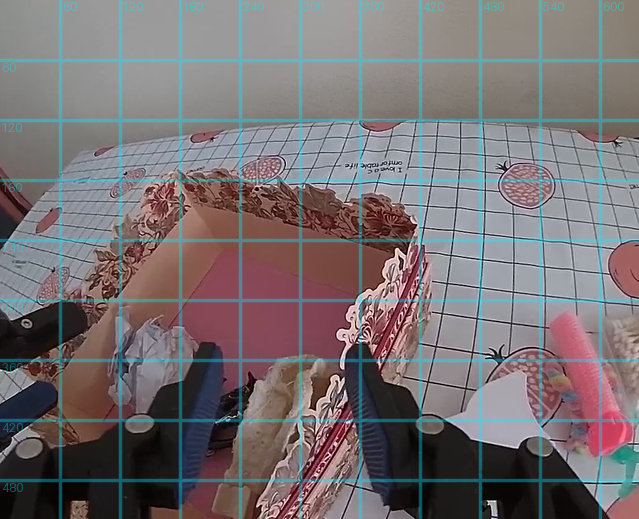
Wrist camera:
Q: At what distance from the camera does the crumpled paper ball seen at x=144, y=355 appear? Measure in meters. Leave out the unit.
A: 0.264
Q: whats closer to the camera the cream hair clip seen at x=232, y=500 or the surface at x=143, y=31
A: cream hair clip seen at x=232, y=500
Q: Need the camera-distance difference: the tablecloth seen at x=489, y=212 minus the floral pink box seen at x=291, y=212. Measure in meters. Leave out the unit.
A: 0.064
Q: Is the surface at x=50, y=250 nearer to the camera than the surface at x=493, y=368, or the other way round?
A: surface at x=493, y=368
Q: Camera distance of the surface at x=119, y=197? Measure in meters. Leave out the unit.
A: 0.540
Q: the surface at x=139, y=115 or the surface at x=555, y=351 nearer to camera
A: surface at x=555, y=351
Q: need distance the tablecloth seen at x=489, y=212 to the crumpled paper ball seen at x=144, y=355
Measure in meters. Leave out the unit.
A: 0.335
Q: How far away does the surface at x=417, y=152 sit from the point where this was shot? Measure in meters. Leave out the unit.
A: 0.420
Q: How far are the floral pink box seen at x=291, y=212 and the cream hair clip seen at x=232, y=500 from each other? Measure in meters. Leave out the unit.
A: 0.211
